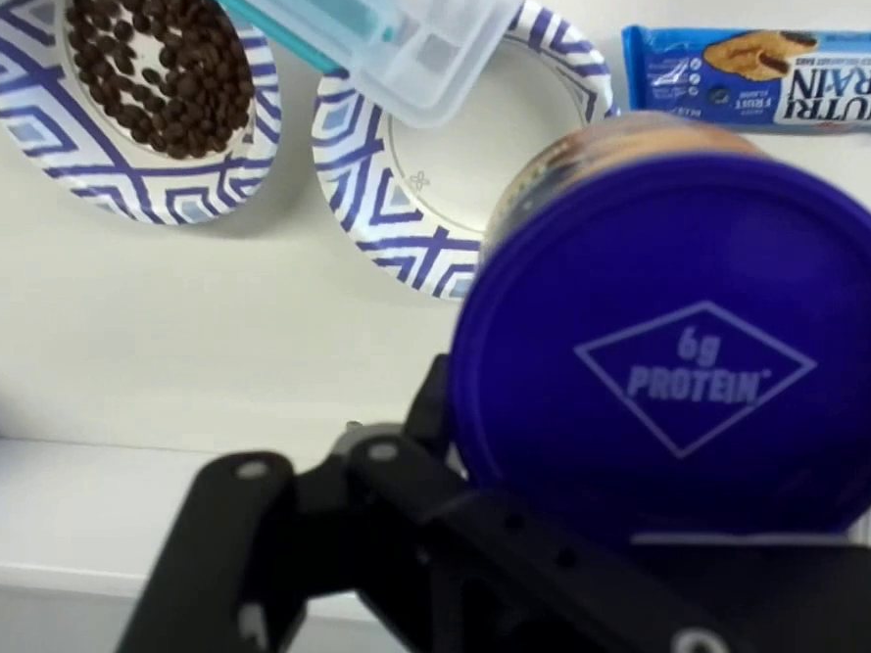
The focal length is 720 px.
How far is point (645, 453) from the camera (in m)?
0.133
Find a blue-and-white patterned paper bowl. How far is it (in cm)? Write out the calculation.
Location: (413, 181)
Opposite edges: (352, 237), (544, 8)
Size in the image = √((544 − 352)² + (237 − 8)²) = 299 px
Actual size ≈ 14.0 cm
Depth = focal length × actual size ÷ size in the image = 720 × 14.0 ÷ 299 = 33.7 cm
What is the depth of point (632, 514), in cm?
13.9
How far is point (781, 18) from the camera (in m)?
0.308
